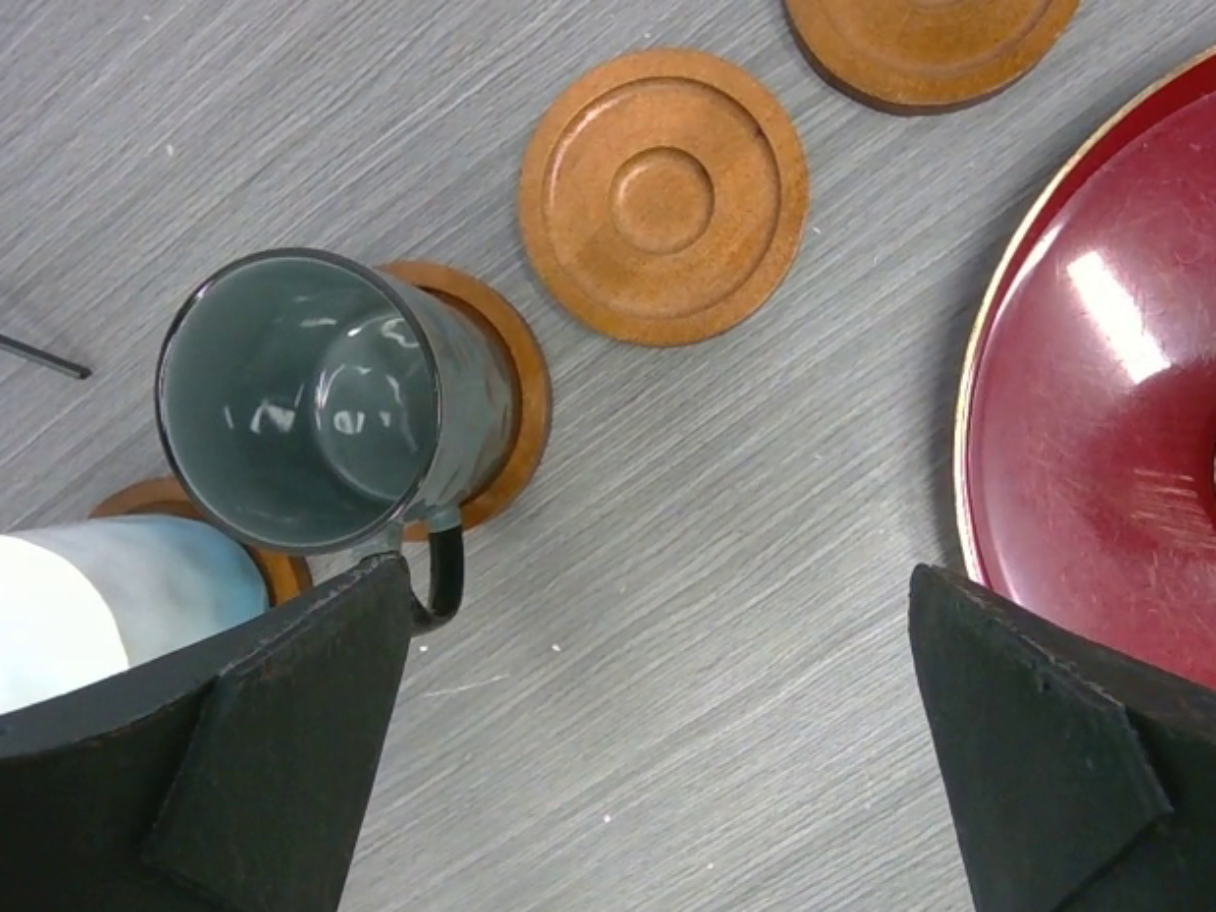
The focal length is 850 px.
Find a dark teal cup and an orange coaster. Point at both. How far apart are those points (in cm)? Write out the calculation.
Dark teal cup: pixel (332, 382), depth ≈ 32.8 cm
Orange coaster: pixel (663, 168), depth ≈ 32.0 cm
Offset across the image ≈ 15.1 cm
Depth offset = 32.8 - 32.0 = 0.8 cm
Total distance = √(offset across the image² + depth offset²) = √(15.1² + 0.8²) = 15.1 cm
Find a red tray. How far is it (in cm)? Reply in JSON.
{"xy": [1183, 274], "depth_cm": 30.2}
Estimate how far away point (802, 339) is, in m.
0.324
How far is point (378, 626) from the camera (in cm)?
13.4
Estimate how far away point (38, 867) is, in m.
0.062
